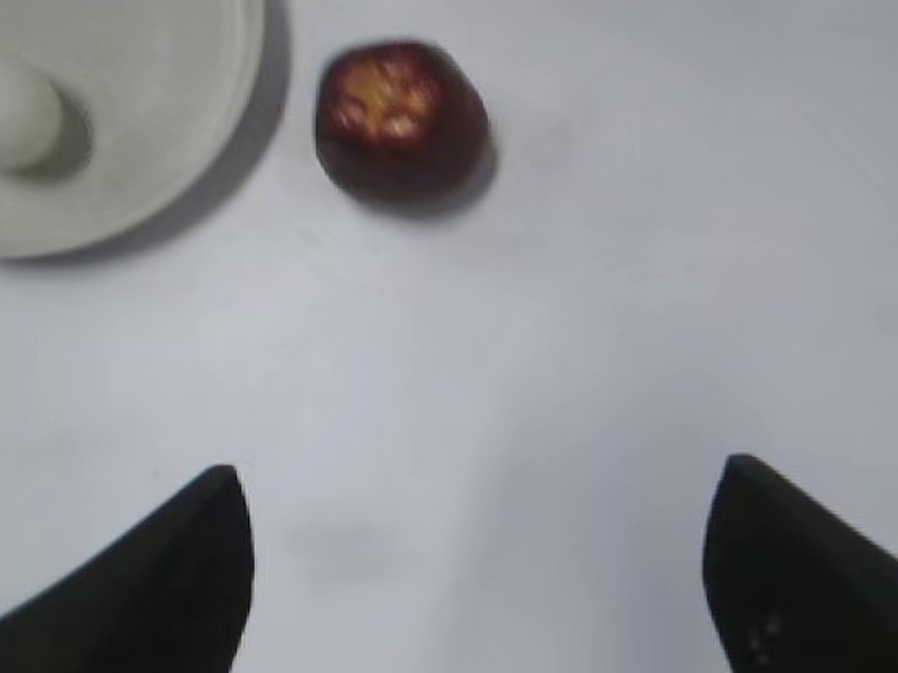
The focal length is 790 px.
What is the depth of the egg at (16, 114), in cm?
28.6
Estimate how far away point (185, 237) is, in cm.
31.9
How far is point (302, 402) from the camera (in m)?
0.320
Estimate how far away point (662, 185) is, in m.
0.323
